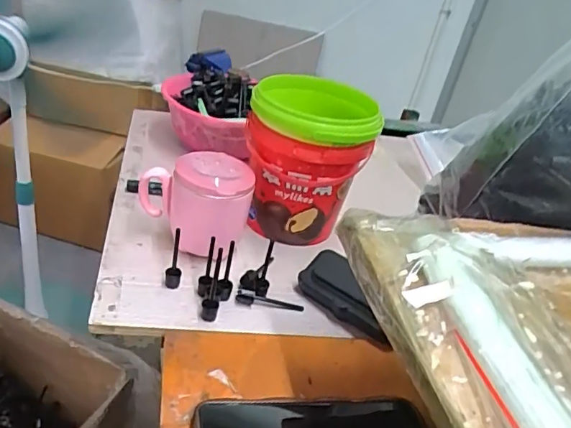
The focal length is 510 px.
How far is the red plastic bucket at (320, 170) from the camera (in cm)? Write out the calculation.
Edge pixels: (314, 76), (314, 245)
Physical size ≈ 18.6 cm
Size in the image = 245 - 76 = 169 px
Depth = focal length * physical size / size in the image = 510 * 18.6 / 169 = 56.1 cm
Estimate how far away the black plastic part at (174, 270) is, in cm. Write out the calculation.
Edge pixels: (176, 228), (173, 289)
Physical size ≈ 5.6 cm
Size in the image = sqrt((176 - 173)^2 + (289 - 228)^2) = 61 px
Depth = focal length * physical size / size in the image = 510 * 5.6 / 61 = 46.8 cm
